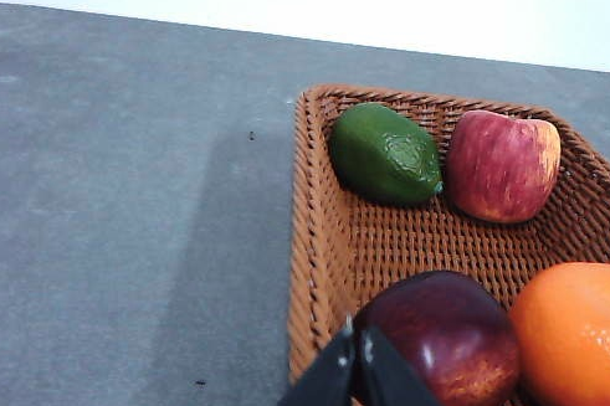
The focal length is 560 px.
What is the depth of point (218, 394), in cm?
24.8
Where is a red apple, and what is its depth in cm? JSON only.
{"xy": [502, 160], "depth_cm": 33.7}
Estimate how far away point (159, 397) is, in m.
0.24
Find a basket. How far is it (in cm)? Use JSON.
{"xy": [355, 245], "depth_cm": 33.8}
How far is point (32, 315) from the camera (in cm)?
27.0
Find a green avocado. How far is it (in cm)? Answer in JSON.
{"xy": [384, 155], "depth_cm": 35.0}
